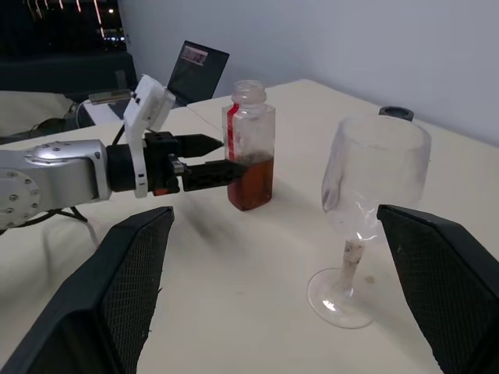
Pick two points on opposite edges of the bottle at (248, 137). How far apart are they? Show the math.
Real size ≈ 15.8 cm
Edge pixels: (248, 80), (248, 209)
Size in the image = 209 - 80 = 129 px
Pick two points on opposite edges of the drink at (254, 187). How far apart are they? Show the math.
Real size ≈ 6.7 cm
Edge pixels: (235, 206), (273, 169)
Size in the image = √((273 - 235)² + (206 - 169)²) = 53 px
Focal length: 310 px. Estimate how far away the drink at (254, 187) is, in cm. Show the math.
Depth = focal length · real size / size in the image = 310 · 6.7 / 53 = 39.2 cm
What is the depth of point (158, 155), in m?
0.307
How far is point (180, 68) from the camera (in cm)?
122.0
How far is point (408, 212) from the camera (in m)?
0.091
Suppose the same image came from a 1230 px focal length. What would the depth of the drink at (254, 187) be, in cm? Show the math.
Depth = focal length · real size / size in the image = 1230 · 6.7 / 53 = 155.5 cm
